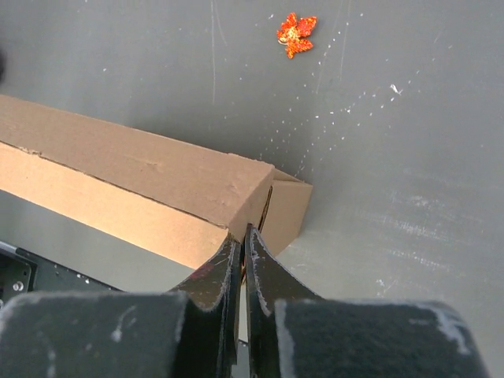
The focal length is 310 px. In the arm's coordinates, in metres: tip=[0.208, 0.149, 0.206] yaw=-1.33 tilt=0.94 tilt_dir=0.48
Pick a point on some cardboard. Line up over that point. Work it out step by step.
Cardboard: at (168, 196)
Going straight down, the gripper lands at: (299, 216)
Offset right in the image ≈ -0.049 m
Offset up in the image ≈ 0.018 m
Image right, in the arm's axes = (cos(yaw), sin(yaw)) = (cos(-1.33), sin(-1.33)) = (0.238, -0.971)
Image up, in the arm's axes = (-sin(yaw), cos(yaw)) = (0.971, 0.238)
Move = offset right × image right + offset up × image up = -0.049 × (0.238, -0.971) + 0.018 × (0.971, 0.238) = (0.006, 0.052) m
Target = tip + move = (0.208, 0.149) + (0.006, 0.052) = (0.214, 0.201) m
Length of the move = √(0.006² + 0.052²) = 0.052 m
Already lined up (within 0.02 m)? 0.052 ≥ 0.02, so no
